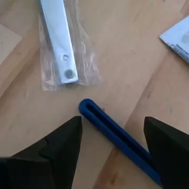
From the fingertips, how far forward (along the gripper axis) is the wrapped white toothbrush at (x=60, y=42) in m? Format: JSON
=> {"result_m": 0.024}
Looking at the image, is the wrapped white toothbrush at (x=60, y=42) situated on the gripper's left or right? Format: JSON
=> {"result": "left"}
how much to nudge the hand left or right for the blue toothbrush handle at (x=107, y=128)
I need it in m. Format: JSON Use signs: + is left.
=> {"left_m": 0.004}
